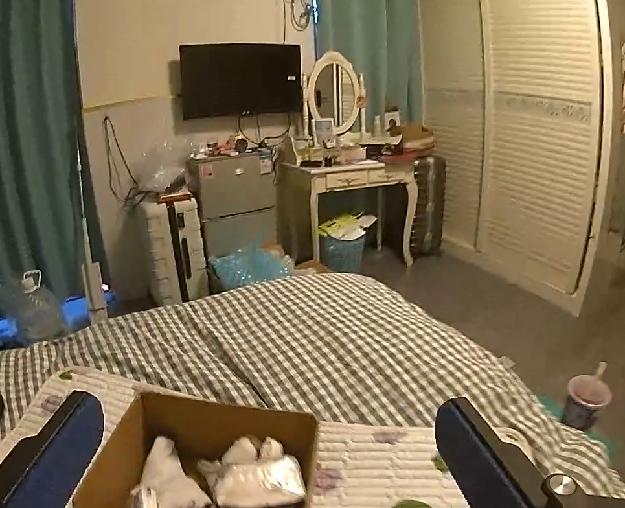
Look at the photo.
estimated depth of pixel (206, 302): 0.8 m
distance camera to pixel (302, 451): 0.4 m
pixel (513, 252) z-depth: 2.3 m
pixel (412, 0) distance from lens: 2.4 m
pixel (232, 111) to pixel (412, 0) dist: 1.6 m
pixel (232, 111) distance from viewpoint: 2.2 m
